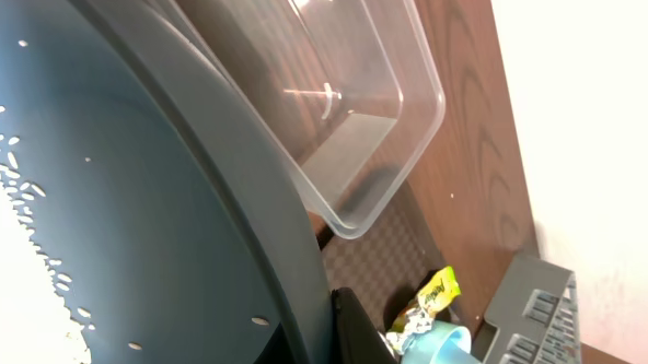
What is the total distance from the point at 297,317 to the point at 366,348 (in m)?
0.013

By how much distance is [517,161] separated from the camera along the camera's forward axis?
633 millimetres

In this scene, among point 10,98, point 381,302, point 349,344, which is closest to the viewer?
point 349,344

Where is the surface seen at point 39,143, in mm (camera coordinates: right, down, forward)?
(-98, -13, 120)

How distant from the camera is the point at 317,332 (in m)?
0.067

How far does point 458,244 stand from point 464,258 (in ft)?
0.141

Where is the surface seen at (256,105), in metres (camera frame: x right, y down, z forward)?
(-0.052, -0.058, 0.270)

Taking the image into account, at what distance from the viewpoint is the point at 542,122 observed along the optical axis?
565 millimetres

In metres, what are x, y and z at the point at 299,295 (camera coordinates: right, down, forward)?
(-0.005, 0.021, 0.067)

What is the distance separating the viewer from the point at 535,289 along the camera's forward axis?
65.7 cm

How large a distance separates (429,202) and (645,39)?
0.993 feet

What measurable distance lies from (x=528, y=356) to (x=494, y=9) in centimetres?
54.9

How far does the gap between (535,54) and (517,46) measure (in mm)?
27

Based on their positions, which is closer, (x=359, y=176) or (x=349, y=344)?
(x=349, y=344)

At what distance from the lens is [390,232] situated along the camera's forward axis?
16.35 inches

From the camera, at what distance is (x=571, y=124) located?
0.534 meters

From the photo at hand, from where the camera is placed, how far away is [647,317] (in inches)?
30.47

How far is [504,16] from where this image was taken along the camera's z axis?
0.476 metres

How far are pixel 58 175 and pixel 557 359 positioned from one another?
1039 millimetres

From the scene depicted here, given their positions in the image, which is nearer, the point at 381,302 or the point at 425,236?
the point at 381,302

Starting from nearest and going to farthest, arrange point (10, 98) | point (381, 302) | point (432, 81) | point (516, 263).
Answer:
1. point (10, 98)
2. point (432, 81)
3. point (381, 302)
4. point (516, 263)

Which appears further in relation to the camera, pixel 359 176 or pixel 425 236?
pixel 425 236

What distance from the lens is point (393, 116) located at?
285 millimetres
